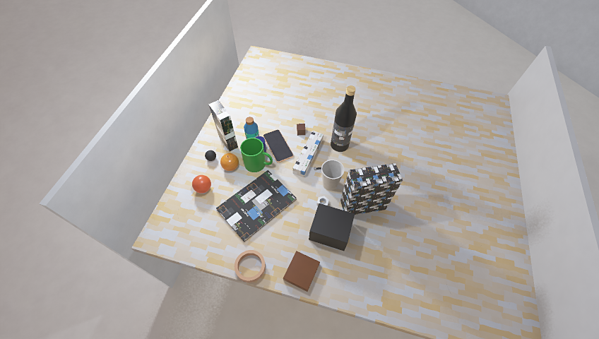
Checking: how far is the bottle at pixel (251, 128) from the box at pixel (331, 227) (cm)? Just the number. 48.0
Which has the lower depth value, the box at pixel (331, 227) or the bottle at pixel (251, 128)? box
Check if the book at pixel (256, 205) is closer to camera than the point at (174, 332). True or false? True
